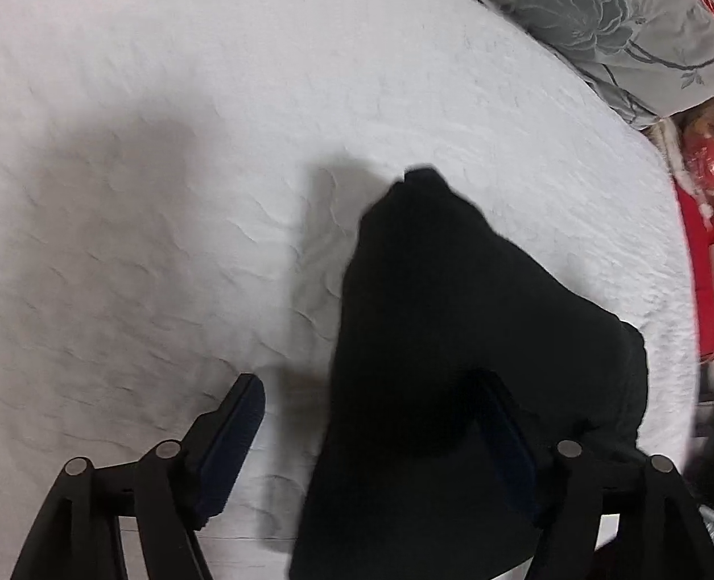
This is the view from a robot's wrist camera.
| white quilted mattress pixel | [158, 169] |
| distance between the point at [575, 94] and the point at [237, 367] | 42.6 centimetres |
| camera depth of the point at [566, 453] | 6.8 centimetres |
